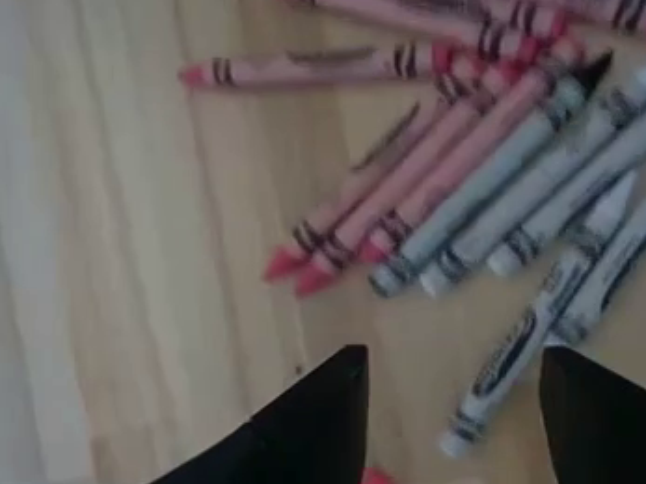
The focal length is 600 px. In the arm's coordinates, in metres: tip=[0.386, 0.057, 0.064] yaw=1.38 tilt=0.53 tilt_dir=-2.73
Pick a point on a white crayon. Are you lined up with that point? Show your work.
White crayon: pixel (524, 244)
Going straight down, the gripper lands at: (513, 356)
Error right in the picture: about 0.004 m
Error up in the picture: about 0.031 m
Picture right, in the arm's axes = (cos(yaw), sin(yaw)) = (cos(1.38), sin(1.38)) = (0.190, 0.982)
Picture up, in the arm's axes = (-sin(yaw), cos(yaw)) = (-0.982, 0.190)
Move = error right * picture right + error up * picture up = 0.004 * (0.190, 0.982) + 0.031 * (-0.982, 0.190) = (-0.030, 0.010) m
Goal = tip + move = (0.386, 0.057) + (-0.030, 0.010) = (0.356, 0.067) m
Length of the move = sqrt((-0.030)^2 + 0.010^2) = 0.032 m
Lined up (within 0.02 m)? 0.032 >= 0.02, so no
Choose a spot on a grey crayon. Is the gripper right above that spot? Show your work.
Grey crayon: pixel (553, 114)
Going straight down, the gripper lands at: (513, 356)
Error right in the picture: about 0.013 m
Error up in the picture: about 0.067 m
Picture right, in the arm's axes = (cos(yaw), sin(yaw)) = (cos(1.38), sin(1.38)) = (0.190, 0.982)
Picture up, in the arm's axes = (-sin(yaw), cos(yaw)) = (-0.982, 0.190)
Move = error right * picture right + error up * picture up = 0.013 * (0.190, 0.982) + 0.067 * (-0.982, 0.190) = (-0.063, 0.025) m
Goal = tip + move = (0.386, 0.057) + (-0.063, 0.025) = (0.323, 0.082) m
Length of the move = sqrt((-0.063)^2 + 0.025^2) = 0.068 m
Lined up (within 0.02 m)? 0.068 >= 0.02, so no
